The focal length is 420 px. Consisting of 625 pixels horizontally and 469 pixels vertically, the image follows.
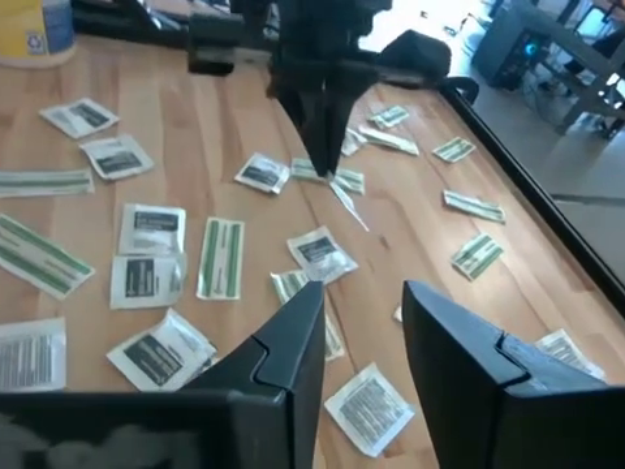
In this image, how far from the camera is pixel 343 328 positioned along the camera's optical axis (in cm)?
36.1

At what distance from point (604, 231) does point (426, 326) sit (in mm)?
2801

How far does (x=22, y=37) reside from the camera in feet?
1.481

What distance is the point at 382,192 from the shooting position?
20.08 inches

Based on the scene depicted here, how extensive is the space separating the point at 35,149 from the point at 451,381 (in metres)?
0.443

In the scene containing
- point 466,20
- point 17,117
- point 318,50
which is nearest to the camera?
point 318,50

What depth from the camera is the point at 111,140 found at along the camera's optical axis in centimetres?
43.8

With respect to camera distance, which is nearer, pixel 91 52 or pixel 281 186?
pixel 281 186

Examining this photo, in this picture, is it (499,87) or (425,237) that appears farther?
(499,87)

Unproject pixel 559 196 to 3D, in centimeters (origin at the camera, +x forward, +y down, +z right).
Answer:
(247.7, -23.2, 149.0)

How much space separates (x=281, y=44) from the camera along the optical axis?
27.9cm

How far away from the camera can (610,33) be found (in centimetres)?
289.6

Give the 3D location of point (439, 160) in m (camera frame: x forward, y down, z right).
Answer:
(0.602, -0.106, 0.183)

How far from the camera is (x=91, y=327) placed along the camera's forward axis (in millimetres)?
303

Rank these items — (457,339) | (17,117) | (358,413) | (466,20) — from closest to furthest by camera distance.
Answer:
(457,339)
(358,413)
(17,117)
(466,20)

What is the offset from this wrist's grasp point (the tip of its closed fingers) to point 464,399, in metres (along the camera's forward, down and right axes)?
(-0.038, 0.010, 0.010)

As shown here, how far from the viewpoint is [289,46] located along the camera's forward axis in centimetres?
27.9

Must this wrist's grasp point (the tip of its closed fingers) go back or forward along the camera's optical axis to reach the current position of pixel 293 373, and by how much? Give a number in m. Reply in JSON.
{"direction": "back", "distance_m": 0.046}

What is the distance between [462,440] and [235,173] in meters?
0.412

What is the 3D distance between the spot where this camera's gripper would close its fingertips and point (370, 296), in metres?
0.290

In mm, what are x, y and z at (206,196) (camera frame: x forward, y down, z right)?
(422, -38, -104)

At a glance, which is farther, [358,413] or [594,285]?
[594,285]

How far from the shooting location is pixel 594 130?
3.356 meters

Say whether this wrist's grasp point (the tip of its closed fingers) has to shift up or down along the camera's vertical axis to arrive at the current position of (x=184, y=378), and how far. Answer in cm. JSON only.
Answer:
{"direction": "down", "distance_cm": 8.1}

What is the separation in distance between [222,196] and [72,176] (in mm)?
133

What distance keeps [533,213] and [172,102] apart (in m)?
0.498

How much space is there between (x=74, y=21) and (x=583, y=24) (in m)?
3.805
